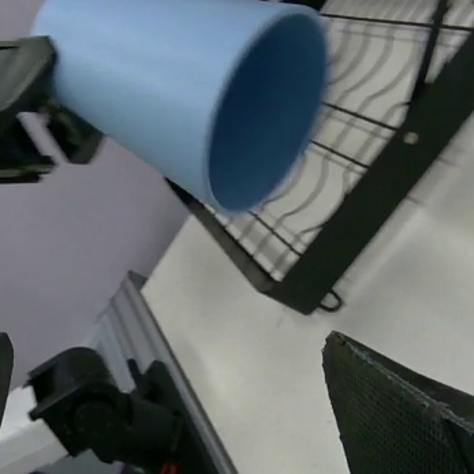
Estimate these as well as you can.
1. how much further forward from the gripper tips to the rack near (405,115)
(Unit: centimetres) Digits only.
23.0
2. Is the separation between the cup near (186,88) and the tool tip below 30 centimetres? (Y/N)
Y
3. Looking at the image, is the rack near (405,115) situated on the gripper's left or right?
right
